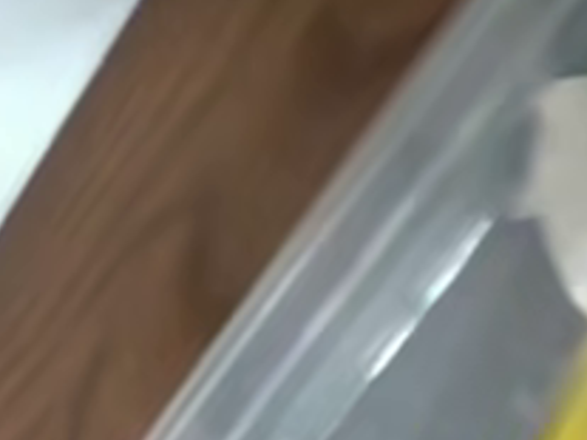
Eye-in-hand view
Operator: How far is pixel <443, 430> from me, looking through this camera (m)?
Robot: 0.285
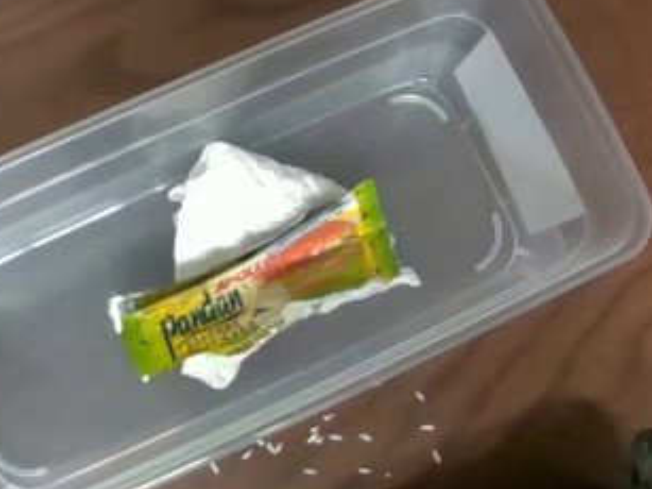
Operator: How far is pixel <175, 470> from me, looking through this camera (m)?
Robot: 0.337
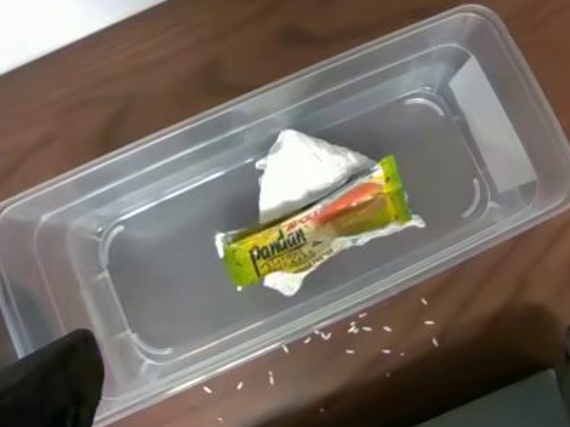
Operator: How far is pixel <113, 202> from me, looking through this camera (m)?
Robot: 0.351
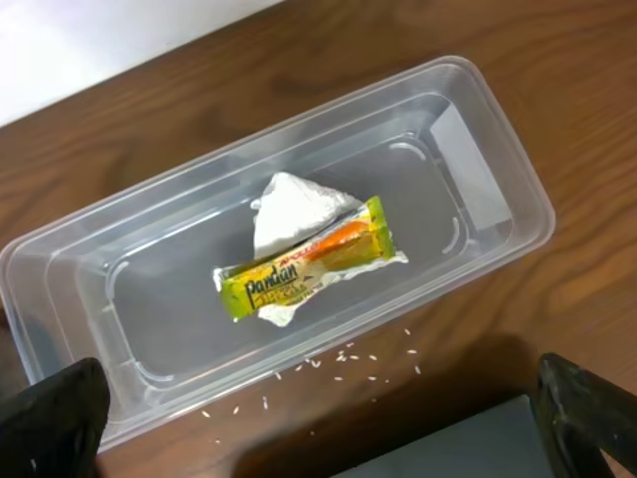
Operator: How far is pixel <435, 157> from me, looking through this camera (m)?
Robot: 0.365
